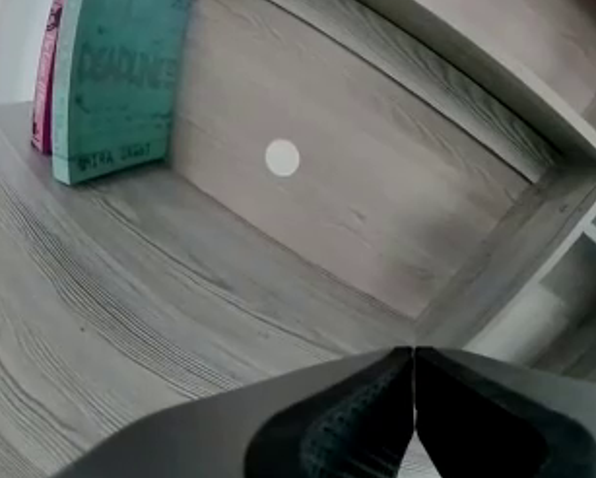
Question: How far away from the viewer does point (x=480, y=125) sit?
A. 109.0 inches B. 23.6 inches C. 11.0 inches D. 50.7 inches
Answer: C

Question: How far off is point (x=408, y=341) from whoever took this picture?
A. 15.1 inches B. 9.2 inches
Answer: A

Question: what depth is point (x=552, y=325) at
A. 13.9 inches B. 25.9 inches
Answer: A

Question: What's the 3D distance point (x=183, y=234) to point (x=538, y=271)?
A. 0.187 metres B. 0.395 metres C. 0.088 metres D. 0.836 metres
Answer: B

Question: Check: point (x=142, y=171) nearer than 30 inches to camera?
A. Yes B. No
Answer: A

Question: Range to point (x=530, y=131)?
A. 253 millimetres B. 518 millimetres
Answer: A

